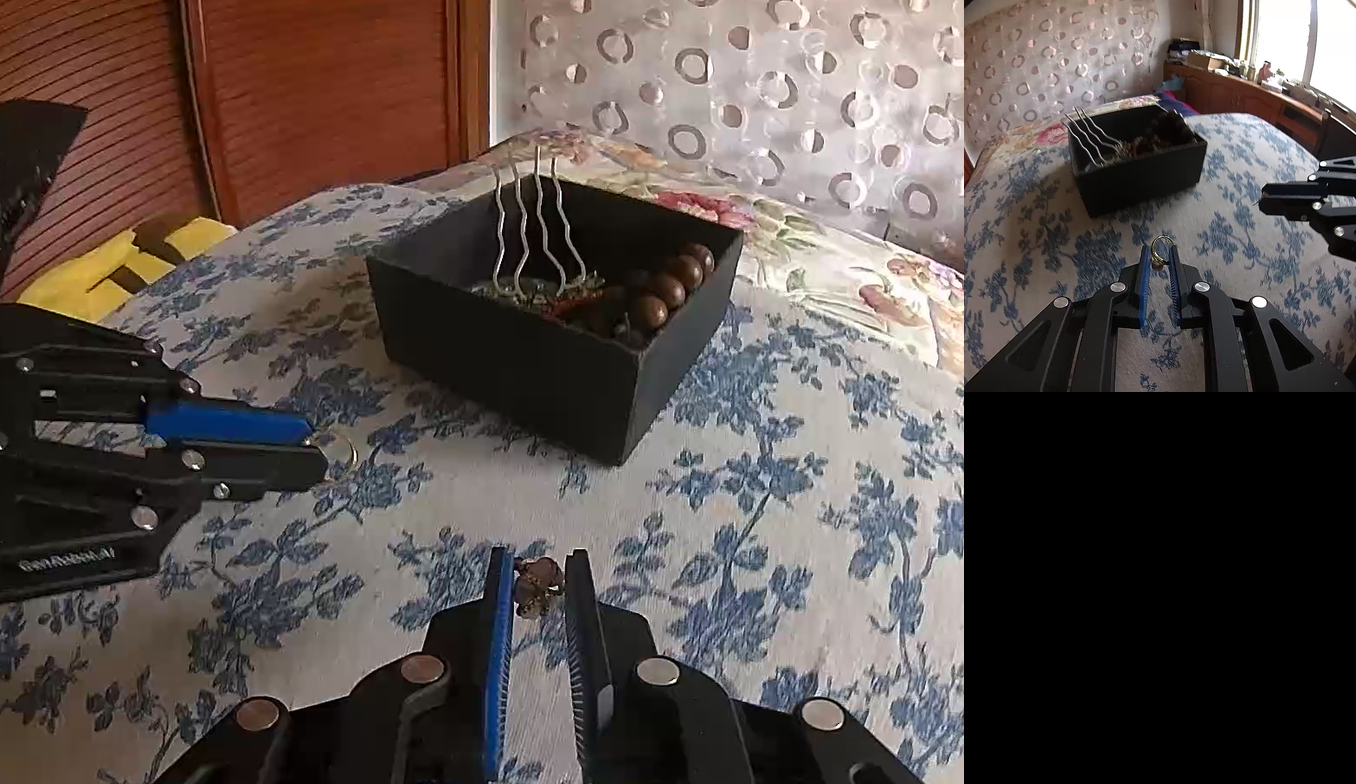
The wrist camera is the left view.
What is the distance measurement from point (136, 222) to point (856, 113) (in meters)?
2.108

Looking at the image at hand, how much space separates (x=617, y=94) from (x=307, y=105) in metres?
1.427

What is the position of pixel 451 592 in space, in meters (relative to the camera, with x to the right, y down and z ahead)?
(-0.011, 0.065, 0.166)

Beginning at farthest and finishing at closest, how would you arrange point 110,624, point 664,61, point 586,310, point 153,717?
point 664,61
point 586,310
point 110,624
point 153,717

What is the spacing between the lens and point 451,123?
1.308 metres

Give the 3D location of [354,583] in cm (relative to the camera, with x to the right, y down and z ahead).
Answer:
(-4.4, 6.4, 17.0)

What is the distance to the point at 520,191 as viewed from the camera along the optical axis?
0.281 meters

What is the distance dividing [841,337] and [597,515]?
0.638 feet

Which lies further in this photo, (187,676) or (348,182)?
(348,182)

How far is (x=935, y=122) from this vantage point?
1.165 m

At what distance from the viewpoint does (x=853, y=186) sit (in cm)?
151.3

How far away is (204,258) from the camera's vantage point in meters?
0.384

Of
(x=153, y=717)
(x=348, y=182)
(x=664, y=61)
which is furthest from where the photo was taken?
(x=664, y=61)

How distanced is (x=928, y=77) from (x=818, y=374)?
6.284 feet

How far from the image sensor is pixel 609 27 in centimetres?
170.3

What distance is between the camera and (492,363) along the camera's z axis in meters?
0.207

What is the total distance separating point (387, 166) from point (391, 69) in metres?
0.244

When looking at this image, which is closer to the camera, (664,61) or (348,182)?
(348,182)

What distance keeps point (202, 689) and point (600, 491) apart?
0.527 feet

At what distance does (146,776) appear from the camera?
0.373ft

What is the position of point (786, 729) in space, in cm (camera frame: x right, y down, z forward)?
(4.4, 5.0, 5.8)

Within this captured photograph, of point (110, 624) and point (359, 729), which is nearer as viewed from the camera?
point (359, 729)

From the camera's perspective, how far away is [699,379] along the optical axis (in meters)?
0.235
